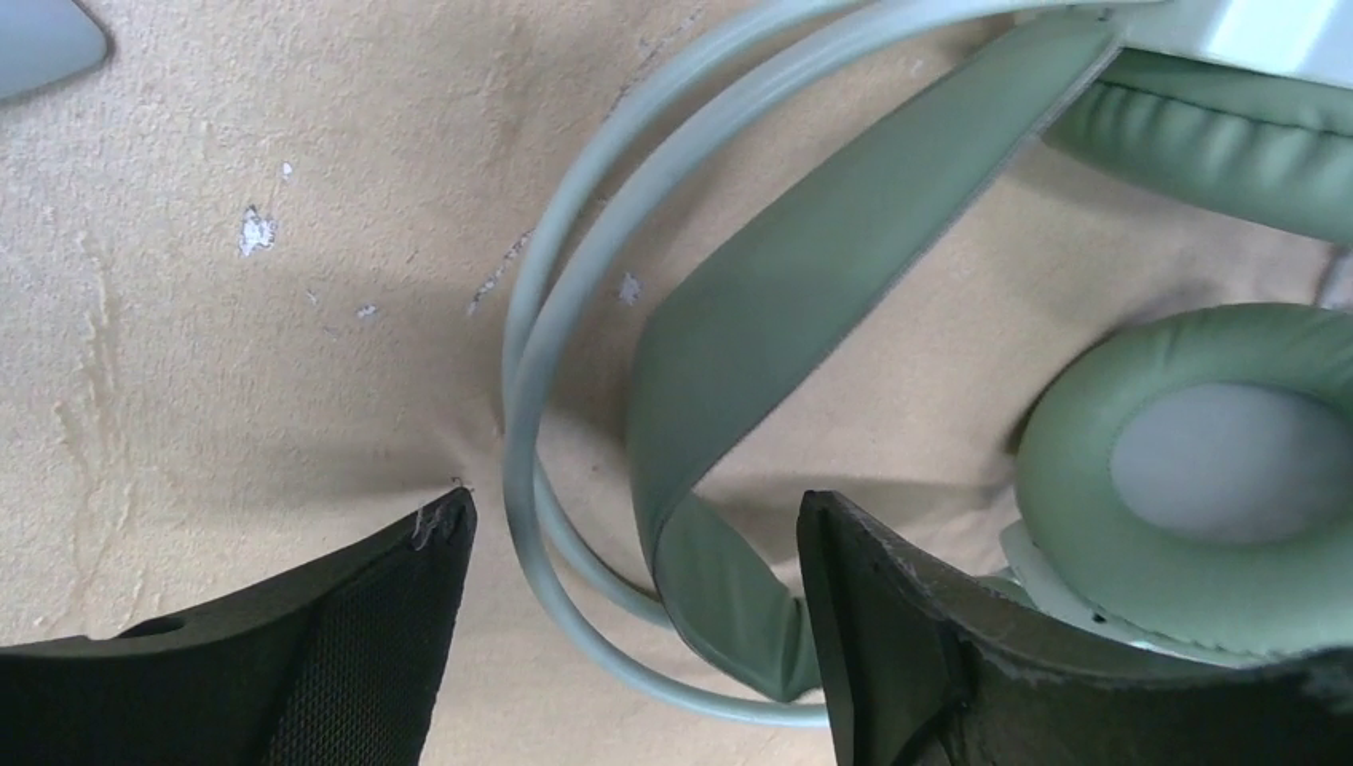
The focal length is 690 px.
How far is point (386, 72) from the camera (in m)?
0.118
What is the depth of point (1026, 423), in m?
0.220
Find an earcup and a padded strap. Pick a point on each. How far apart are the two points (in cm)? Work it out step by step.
Earcup: at (1224, 136), depth ≈ 11.5 cm
Padded strap: at (753, 319), depth ≈ 11.5 cm
Offset across the image ≈ 8.6 cm
Depth offset = 11.5 − 11.5 = 0.0 cm
Total distance = √(offset across the image² + depth offset²) = √(8.6² + 0.0²) = 8.6 cm
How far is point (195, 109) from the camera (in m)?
0.111
